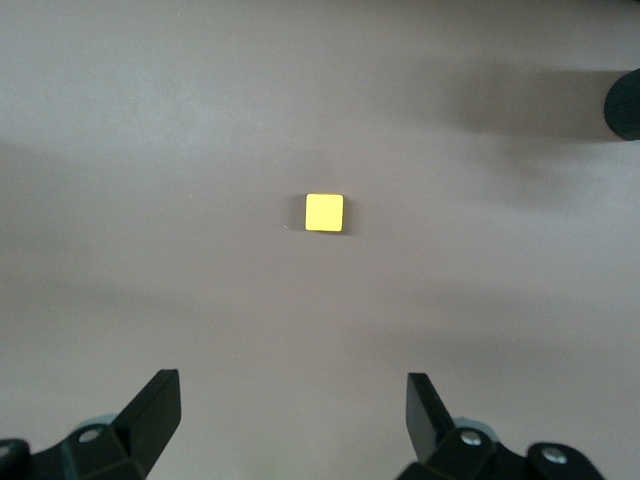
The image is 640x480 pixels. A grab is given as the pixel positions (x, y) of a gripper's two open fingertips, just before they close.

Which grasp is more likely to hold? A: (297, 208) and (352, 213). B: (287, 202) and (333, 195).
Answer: A

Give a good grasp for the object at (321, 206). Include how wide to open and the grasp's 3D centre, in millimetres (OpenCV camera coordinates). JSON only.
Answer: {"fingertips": [[301, 211], [348, 211]], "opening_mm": 69, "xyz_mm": [3, -44, 557]}

